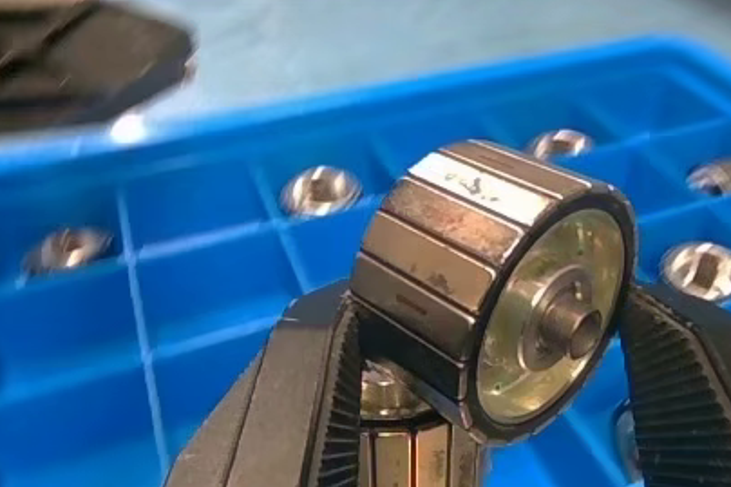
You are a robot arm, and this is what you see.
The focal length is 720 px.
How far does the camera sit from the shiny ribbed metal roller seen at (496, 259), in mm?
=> about 82 millimeters
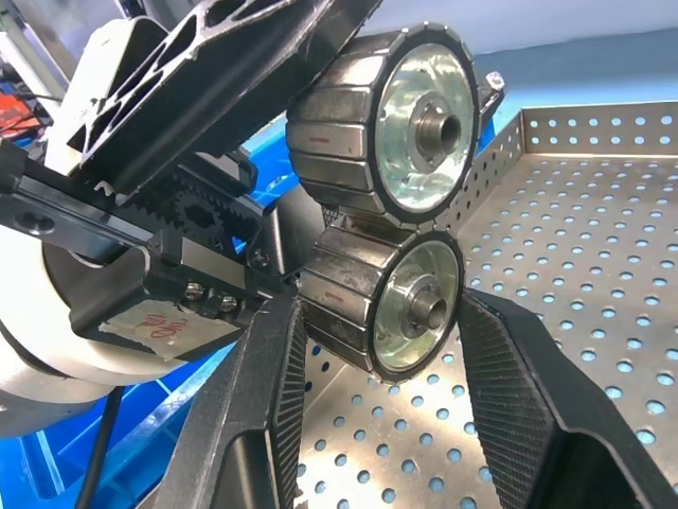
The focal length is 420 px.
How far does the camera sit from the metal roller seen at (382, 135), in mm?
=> about 76 millimeters
